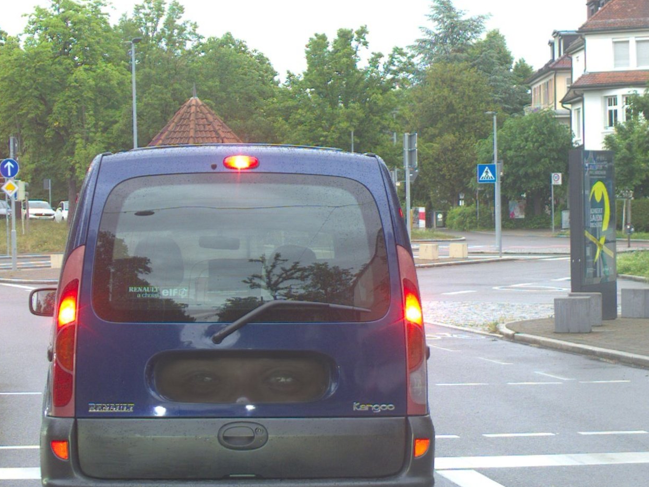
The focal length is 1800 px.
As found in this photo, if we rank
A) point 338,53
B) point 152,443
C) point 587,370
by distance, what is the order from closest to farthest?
point 152,443
point 587,370
point 338,53

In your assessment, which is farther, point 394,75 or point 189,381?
point 394,75

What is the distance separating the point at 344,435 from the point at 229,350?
0.57 meters

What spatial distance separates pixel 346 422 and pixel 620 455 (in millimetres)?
5250

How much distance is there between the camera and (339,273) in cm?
748

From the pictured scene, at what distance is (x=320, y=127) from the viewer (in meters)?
79.9

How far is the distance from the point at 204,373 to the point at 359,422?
642mm

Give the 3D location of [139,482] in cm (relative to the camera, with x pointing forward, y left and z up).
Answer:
(702, 72, -93)

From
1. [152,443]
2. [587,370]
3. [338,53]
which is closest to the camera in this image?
[152,443]

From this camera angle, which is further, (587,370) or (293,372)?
(587,370)

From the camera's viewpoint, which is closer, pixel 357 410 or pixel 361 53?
pixel 357 410

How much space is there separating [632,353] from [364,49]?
191ft

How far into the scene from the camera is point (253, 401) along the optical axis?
703 cm

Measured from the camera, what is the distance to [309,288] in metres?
7.19

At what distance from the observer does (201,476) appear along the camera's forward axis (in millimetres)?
6979

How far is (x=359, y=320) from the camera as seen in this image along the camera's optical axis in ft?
23.2

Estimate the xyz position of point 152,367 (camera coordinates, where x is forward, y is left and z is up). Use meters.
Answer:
(7.03, 0.68, -0.48)

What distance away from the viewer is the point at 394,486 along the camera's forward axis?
7170 millimetres

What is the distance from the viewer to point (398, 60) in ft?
259

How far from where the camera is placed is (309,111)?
78576 mm

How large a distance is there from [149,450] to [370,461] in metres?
0.86

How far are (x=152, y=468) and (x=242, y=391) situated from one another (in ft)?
1.52

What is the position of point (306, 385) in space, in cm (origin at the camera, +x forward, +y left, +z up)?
(704, 7, -55)
